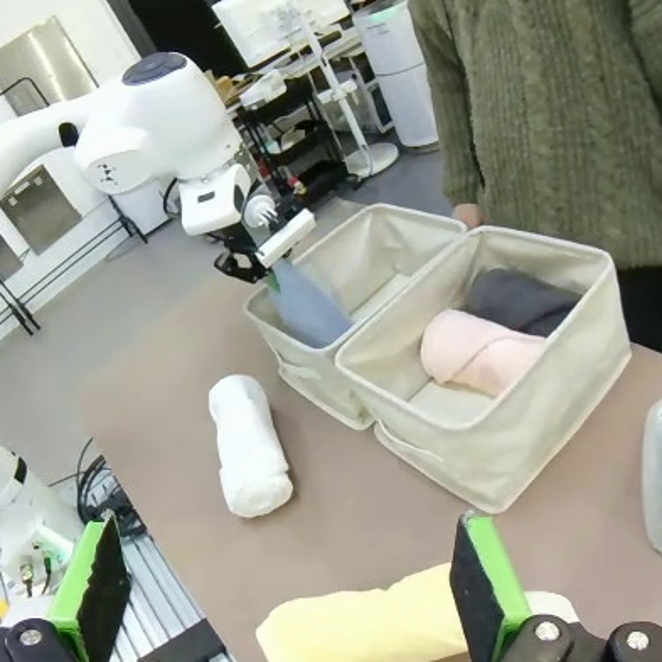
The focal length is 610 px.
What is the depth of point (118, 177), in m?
0.635
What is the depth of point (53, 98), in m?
3.891
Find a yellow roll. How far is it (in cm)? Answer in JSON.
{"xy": [344, 637], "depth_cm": 51.2}
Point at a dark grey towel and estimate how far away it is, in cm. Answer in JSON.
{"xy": [512, 300], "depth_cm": 70.1}
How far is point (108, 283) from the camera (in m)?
4.011
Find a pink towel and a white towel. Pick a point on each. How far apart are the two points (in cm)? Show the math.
Pink towel: at (467, 351), depth: about 70.5 cm
White towel: at (258, 487), depth: about 71.7 cm
Offset in the image plane: about 29.6 cm
Depth offset = 71.7 - 70.5 = 1.2 cm
Distance = sqrt(offset in the image plane^2 + depth offset^2) = sqrt(29.6^2 + 1.2^2) = 29.6 cm
